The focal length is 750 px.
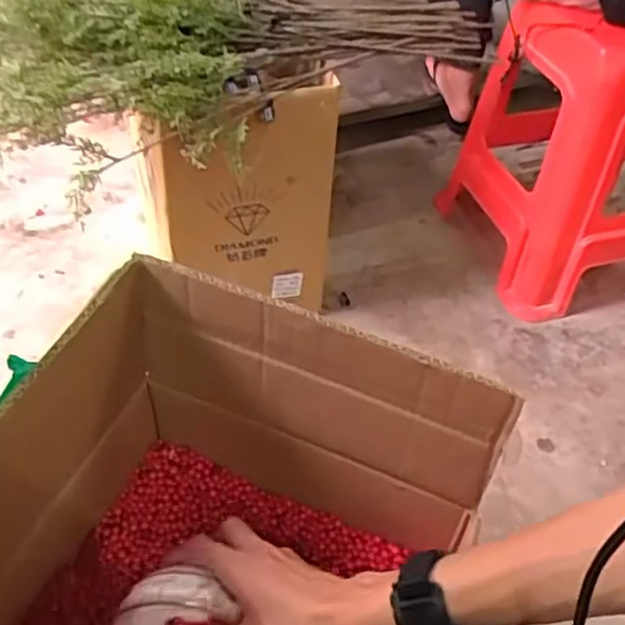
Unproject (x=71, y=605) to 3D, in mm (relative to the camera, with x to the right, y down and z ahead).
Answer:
(-199, 242, 632)

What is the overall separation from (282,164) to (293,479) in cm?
54.3

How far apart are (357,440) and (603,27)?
874 mm

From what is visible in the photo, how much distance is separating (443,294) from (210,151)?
2.081 feet

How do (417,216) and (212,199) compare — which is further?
(417,216)

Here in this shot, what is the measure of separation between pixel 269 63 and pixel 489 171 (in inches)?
19.80

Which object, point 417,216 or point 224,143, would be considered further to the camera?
point 417,216

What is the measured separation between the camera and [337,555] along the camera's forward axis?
0.70 meters

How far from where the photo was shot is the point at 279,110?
1022 mm

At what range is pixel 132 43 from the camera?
0.96 metres

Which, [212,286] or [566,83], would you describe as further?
[566,83]

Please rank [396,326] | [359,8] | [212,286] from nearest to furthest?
[212,286]
[359,8]
[396,326]

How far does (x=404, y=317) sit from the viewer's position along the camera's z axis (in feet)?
4.52

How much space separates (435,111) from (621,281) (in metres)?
0.71

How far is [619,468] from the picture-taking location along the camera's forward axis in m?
1.15

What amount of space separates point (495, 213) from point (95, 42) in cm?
74.7

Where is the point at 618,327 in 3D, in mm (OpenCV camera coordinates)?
(561, 28, 1368)

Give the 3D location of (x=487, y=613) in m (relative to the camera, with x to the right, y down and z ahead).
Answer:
(0.106, 0.181, 0.458)

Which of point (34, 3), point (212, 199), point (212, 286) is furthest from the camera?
point (212, 199)

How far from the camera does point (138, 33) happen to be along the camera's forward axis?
95.8 centimetres

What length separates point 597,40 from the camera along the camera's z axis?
1148mm

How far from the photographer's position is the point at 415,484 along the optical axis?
2.016 ft

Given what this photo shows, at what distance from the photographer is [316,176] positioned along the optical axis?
1.16 metres
